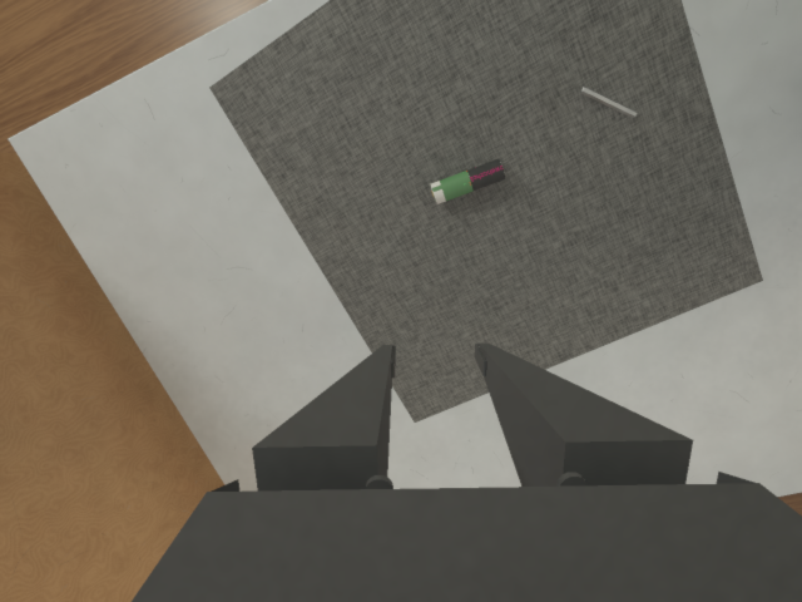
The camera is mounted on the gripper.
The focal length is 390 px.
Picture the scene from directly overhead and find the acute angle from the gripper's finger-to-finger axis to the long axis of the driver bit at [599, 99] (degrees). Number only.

25

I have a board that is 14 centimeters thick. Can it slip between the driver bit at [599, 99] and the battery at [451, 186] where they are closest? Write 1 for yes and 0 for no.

0

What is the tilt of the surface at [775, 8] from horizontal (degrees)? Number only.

0

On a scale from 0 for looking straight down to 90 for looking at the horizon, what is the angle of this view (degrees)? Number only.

19

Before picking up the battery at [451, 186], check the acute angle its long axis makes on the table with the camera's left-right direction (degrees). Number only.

20

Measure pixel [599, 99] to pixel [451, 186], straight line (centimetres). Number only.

15

